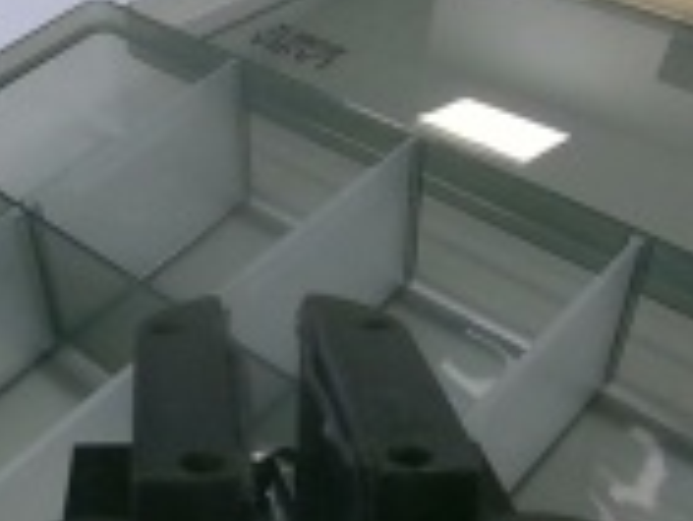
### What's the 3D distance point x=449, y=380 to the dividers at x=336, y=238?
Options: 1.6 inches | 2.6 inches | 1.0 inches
1.6 inches

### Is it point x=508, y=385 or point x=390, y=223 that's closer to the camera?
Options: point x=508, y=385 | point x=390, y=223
point x=508, y=385

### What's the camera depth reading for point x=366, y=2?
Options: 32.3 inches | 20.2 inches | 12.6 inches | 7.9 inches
12.6 inches

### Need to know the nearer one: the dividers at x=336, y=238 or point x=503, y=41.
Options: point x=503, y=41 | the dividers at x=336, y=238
the dividers at x=336, y=238

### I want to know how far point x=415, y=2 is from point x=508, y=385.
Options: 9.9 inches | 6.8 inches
6.8 inches

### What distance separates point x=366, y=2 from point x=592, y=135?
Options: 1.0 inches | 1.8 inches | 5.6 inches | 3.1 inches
3.1 inches

